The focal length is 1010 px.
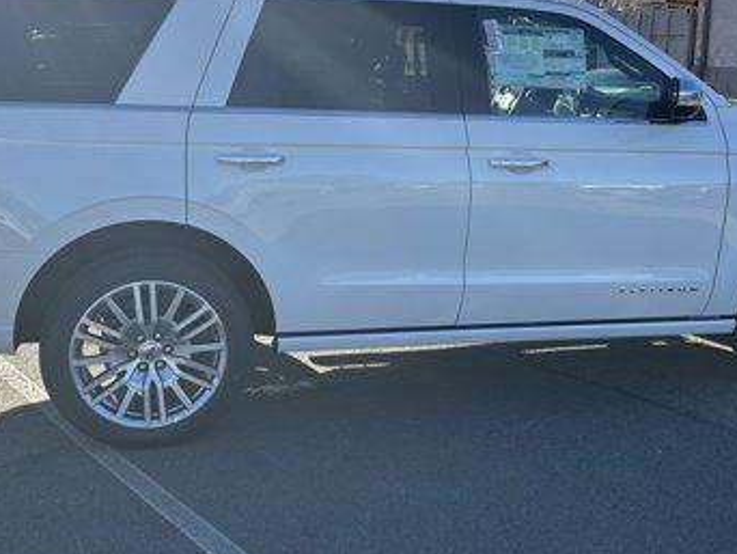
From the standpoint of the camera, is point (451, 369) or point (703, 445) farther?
point (451, 369)

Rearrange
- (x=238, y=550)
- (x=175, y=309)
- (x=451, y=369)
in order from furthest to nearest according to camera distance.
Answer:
(x=451, y=369), (x=175, y=309), (x=238, y=550)

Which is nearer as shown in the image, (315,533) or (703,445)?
(315,533)

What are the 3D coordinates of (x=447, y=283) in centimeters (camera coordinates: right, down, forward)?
(34, 3, 439)

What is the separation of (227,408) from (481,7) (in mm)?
2089

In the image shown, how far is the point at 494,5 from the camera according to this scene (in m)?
4.45

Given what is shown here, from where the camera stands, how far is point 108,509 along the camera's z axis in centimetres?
376

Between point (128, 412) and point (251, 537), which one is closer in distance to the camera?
point (251, 537)

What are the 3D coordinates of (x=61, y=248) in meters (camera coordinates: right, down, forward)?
(-1.23, -0.11, 4.07)

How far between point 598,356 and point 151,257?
2637 millimetres

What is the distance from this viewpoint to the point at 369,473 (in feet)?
13.4

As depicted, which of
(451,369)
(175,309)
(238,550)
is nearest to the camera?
(238,550)

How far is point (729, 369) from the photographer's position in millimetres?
5322

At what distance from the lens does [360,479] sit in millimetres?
4017

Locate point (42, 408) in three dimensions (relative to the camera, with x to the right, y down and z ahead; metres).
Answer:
(-1.52, 0.61, 4.78)

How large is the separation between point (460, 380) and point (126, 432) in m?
1.74

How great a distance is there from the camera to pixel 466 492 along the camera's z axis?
3889 mm

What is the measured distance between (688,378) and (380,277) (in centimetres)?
190

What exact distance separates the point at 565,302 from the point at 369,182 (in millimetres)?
1089

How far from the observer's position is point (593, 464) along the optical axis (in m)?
4.13

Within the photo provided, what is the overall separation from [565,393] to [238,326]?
173cm

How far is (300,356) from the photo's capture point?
18.2 feet

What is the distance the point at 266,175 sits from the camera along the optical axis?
162 inches
